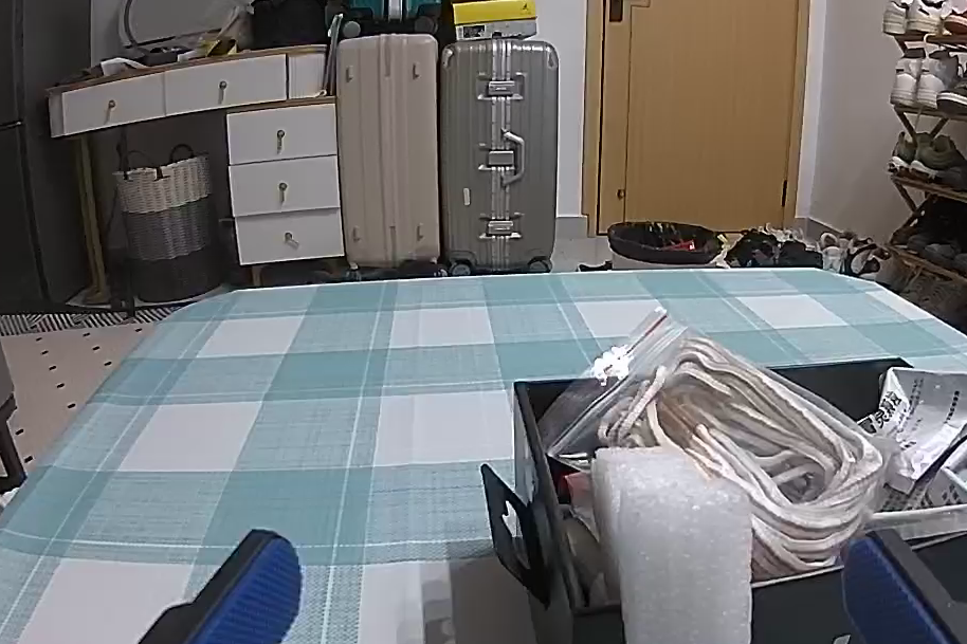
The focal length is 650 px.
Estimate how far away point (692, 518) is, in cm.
11.4
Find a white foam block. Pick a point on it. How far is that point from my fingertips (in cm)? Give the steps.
Where the fingertips would meet: pixel (573, 516), depth ≈ 13.1 cm
White foam block: pixel (674, 528), depth ≈ 11.4 cm
Forward = object depth − fingertip depth = 11.4 − 13.1 = -1.7 cm
Right of the fingertips ≈ 1.8 cm
Down from the fingertips ≈ -0.2 cm
Distance = √(forward² + right² + down²) = √((-1.7)² + 1.8² + (-0.2)²) = 2.5 cm
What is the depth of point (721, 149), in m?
2.493
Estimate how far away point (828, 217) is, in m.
2.501
